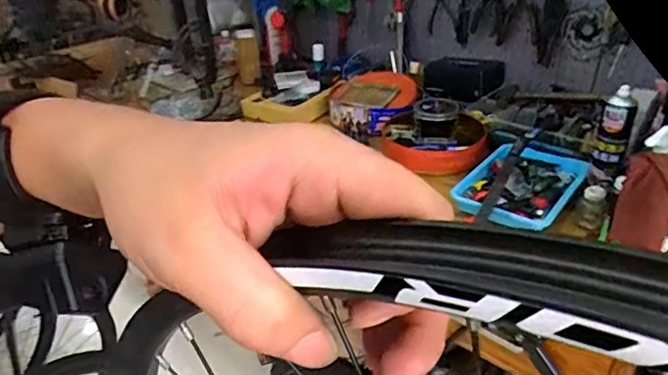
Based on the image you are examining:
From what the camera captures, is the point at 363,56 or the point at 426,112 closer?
the point at 426,112

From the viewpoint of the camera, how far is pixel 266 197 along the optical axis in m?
0.16

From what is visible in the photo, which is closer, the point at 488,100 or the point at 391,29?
the point at 488,100

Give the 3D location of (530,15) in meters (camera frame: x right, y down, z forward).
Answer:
(0.631, -0.553, 1.658)

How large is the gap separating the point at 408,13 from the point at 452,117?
2.137 ft

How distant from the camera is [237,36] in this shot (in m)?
2.25

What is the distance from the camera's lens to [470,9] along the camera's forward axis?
1.81 metres

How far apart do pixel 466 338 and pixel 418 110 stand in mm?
751

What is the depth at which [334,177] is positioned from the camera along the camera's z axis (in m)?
0.15

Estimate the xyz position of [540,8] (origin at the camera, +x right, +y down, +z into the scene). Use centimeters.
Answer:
(65.3, -56.8, 163.2)

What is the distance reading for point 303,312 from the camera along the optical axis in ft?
0.51

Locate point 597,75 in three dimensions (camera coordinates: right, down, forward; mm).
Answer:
(773, -328, 1510)

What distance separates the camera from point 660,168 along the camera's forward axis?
925 millimetres

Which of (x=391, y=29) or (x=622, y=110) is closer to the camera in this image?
(x=622, y=110)

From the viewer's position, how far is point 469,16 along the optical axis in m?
1.83

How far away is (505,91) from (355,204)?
1675 millimetres

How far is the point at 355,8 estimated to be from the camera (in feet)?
7.49

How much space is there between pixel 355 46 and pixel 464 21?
26.63 inches

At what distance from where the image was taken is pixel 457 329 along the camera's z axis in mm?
1122

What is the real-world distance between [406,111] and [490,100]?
290 mm

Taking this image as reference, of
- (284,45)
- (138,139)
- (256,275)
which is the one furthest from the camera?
(284,45)

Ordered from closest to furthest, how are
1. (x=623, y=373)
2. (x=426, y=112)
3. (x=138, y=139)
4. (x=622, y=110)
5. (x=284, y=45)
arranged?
(x=138, y=139) < (x=623, y=373) < (x=622, y=110) < (x=426, y=112) < (x=284, y=45)

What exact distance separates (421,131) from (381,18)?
0.76 metres
